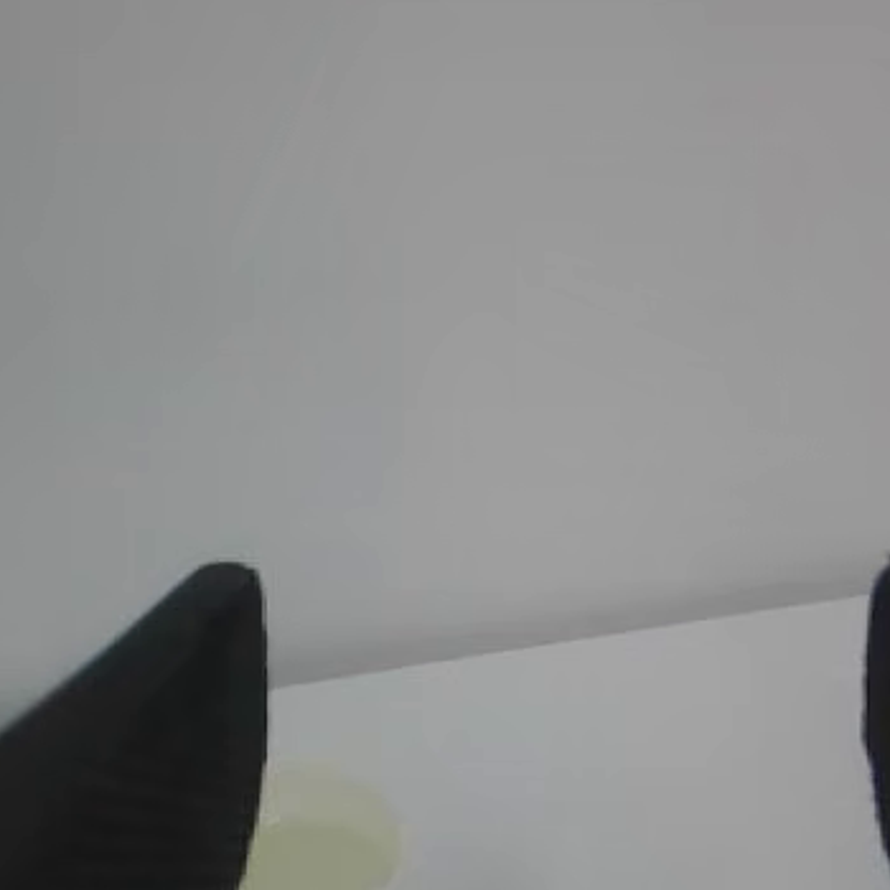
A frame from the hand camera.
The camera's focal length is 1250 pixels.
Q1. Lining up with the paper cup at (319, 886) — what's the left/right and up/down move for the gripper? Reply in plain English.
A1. Move the gripper 7.2 centimeters to the left and 21.8 centimeters down.

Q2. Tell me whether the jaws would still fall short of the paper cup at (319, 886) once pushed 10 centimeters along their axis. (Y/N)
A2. Y

